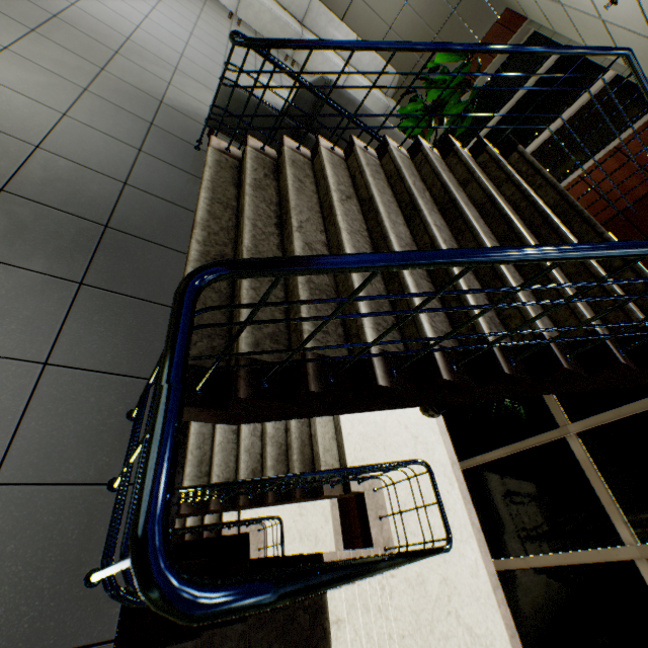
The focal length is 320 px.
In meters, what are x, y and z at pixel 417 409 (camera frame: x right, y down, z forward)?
(1.64, 1.50, 5.68)

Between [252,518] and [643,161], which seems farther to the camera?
[252,518]

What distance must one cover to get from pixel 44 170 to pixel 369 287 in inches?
85.3

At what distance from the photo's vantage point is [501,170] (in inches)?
121

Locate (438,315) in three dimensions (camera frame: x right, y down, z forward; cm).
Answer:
(72, -5, 202)

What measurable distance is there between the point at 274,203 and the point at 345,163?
0.98 metres

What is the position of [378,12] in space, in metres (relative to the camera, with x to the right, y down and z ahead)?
(1.17, -6.74, 7.02)

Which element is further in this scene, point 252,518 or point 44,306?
point 252,518

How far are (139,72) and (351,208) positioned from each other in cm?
275

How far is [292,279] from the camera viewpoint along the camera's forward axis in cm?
212

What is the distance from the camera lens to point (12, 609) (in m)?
1.05

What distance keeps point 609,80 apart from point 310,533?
9851mm

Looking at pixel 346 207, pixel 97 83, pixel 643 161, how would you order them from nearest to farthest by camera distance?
pixel 346 207, pixel 97 83, pixel 643 161

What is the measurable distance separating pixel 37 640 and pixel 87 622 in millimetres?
130

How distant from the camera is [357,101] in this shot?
324cm

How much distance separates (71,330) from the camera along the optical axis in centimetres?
161

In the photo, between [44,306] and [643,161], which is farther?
[643,161]

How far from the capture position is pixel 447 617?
12.5 ft

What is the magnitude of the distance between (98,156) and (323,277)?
1.88 meters

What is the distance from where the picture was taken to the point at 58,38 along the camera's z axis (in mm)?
2857

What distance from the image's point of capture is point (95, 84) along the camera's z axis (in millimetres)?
2797

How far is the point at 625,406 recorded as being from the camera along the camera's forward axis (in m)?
4.02

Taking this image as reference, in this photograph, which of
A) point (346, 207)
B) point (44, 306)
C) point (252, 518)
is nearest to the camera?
point (44, 306)
